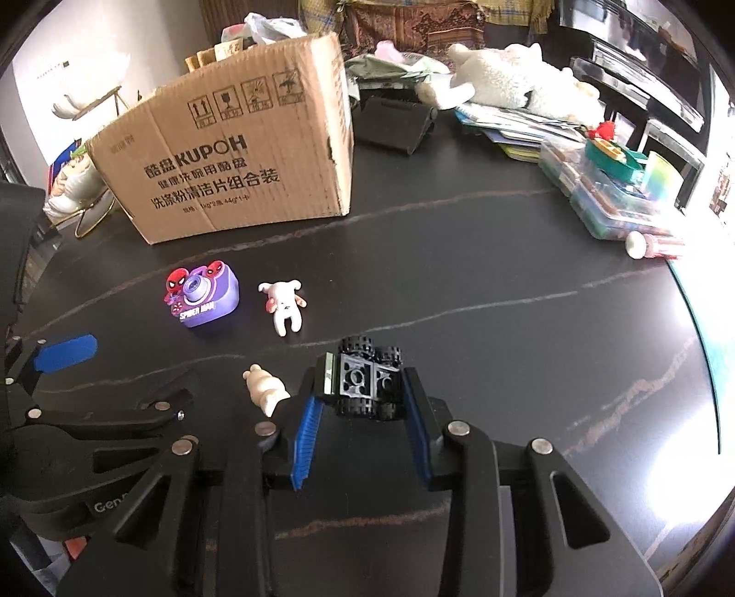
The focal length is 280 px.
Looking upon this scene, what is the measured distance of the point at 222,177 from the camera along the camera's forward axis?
19.3cm

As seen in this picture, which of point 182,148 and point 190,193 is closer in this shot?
point 182,148

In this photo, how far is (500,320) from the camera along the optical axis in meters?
0.17

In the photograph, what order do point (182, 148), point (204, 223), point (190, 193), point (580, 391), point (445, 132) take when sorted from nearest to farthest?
point (580, 391)
point (182, 148)
point (190, 193)
point (204, 223)
point (445, 132)

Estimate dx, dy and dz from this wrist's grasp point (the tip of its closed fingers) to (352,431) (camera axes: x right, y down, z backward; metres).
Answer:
(-0.005, 0.035, -0.012)

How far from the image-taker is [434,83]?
285 mm

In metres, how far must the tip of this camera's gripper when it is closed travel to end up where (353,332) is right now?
0.05

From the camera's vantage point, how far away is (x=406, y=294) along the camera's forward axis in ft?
0.61

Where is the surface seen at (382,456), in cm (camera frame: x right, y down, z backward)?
(1.2, 8.3, -13.2)

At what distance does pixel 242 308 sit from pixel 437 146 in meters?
0.29

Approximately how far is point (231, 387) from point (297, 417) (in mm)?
106

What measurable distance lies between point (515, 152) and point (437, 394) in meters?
0.31

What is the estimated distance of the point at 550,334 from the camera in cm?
15.7

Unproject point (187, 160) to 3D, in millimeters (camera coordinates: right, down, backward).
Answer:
(-137, -109, -174)

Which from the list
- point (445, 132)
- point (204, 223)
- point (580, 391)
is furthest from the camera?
point (445, 132)

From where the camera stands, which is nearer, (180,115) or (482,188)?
(180,115)

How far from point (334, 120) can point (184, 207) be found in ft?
0.52

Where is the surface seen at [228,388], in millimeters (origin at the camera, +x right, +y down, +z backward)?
(-84, 57, -161)

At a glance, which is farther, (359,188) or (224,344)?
(359,188)

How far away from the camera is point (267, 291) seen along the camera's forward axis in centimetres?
18.3

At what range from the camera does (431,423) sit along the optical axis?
0.07 metres

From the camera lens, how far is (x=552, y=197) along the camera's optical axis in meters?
0.24

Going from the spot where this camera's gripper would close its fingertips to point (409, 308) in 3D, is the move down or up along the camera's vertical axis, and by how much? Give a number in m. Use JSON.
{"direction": "up", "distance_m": 0.030}

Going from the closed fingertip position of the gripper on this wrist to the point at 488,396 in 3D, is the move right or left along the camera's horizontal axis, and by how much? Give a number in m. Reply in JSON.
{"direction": "right", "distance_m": 0.072}

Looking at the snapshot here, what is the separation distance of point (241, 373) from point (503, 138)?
1.234 feet

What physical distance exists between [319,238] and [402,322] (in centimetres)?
10.2

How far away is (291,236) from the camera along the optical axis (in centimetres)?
23.2
